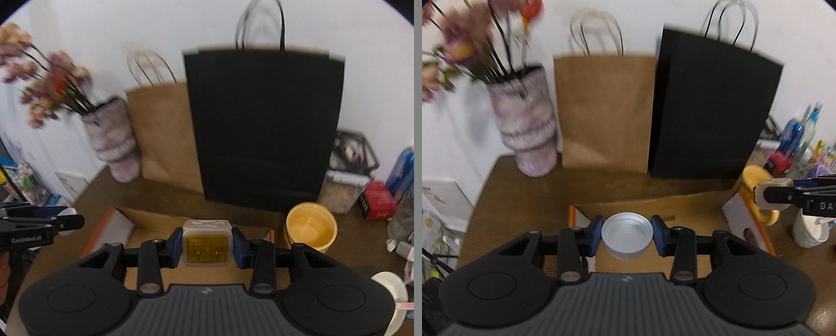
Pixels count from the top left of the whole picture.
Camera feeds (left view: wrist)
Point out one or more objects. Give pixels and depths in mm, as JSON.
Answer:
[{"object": "white plug adapter", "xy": [206, 244], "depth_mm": 123}, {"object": "yellow mug", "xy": [310, 228], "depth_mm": 323}]

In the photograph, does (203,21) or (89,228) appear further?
(89,228)

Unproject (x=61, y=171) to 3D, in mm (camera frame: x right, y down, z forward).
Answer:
(-918, -96, 958)

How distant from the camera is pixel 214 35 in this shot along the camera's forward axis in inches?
11.57

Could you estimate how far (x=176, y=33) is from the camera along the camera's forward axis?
0.31m

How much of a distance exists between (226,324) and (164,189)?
482 millimetres

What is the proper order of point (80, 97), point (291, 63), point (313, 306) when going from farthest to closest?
point (80, 97)
point (291, 63)
point (313, 306)

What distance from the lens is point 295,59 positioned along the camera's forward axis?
8.01 inches

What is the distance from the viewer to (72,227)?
167 mm

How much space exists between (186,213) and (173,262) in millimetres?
347

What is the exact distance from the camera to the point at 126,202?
0.49 metres

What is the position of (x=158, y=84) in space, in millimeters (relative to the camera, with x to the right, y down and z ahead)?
(-106, -220, 365)

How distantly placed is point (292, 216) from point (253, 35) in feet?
1.13

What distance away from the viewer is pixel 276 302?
4.8 centimetres

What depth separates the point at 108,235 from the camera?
1.166 ft

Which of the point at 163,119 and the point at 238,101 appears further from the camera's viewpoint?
the point at 163,119

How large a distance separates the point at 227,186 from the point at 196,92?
204 mm

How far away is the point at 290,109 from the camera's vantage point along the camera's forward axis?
256 millimetres
